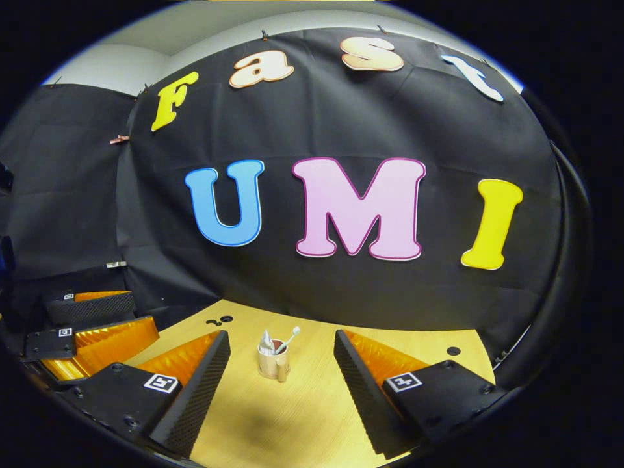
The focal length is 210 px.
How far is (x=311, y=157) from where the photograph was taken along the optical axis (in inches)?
19.87

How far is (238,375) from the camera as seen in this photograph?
42.0 centimetres

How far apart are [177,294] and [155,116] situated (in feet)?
2.864

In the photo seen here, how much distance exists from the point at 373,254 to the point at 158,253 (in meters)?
0.809

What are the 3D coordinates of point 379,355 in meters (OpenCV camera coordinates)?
(0.043, 0.079, 0.098)

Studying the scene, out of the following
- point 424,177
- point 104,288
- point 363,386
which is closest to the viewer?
point 363,386

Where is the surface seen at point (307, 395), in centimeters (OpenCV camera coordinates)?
(1.0, 43.6, 35.9)

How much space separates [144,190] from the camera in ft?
2.107

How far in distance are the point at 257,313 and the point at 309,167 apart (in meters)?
0.639

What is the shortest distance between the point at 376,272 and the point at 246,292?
0.455 metres

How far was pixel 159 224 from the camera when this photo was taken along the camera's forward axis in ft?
2.191

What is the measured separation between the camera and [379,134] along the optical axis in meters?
0.450

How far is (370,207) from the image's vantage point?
0.502 m

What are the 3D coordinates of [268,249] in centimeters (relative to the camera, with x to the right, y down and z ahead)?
(-13.0, 5.2, 61.1)

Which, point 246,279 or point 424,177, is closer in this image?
point 424,177

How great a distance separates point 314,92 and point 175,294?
0.991 meters

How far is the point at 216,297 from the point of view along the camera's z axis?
76.1 centimetres

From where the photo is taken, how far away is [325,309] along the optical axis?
63.6 cm

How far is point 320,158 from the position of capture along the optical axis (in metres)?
0.498

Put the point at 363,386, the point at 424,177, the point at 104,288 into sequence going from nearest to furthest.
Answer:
the point at 363,386 → the point at 424,177 → the point at 104,288

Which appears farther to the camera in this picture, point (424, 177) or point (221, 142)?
point (221, 142)

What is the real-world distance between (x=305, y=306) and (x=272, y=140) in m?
0.588

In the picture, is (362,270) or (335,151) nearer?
(335,151)
